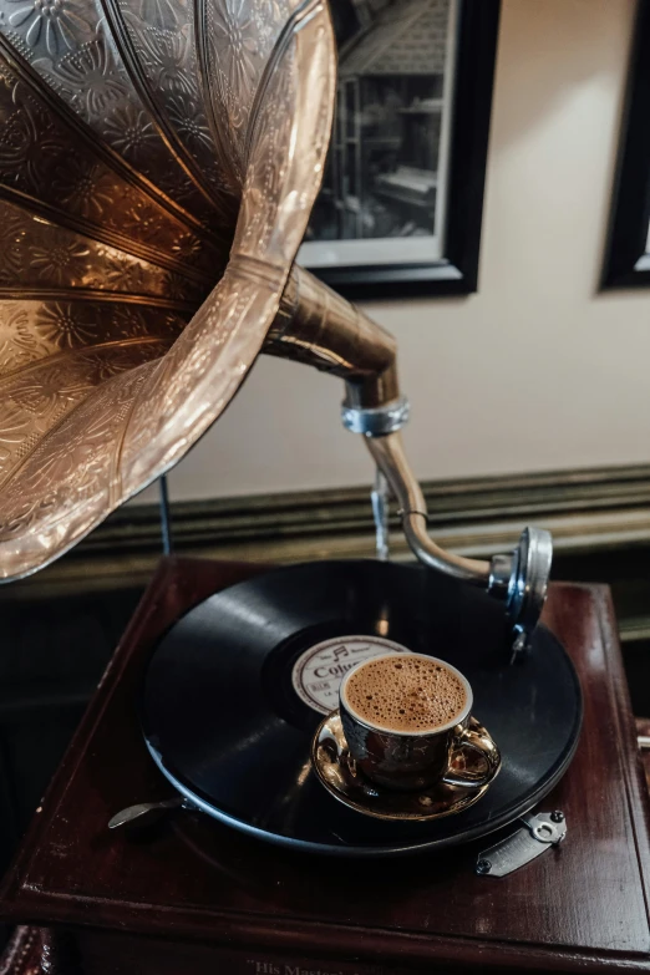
Prompt: Depth-wise, which is further back, the turntable platter or the coffee cup?
Response: turntable platter

Prompt: I need the actual distance from the coffee cup near (414, 724) to the saucer near (381, 797), not the on-screen one. (in millimeters)
Response: 43

Prompt: How much is the width of the saucer? (in millimeters)
Response: 88

Prompt: How broad is the coffee cup? (in millimeters)
Response: 73

Prompt: Along its longest axis, how long is the turntable platter? (in millimeters)
Response: 267

Prompt: What's the distance from my viewpoint to the saucer? (in millimeters)
Response: 562

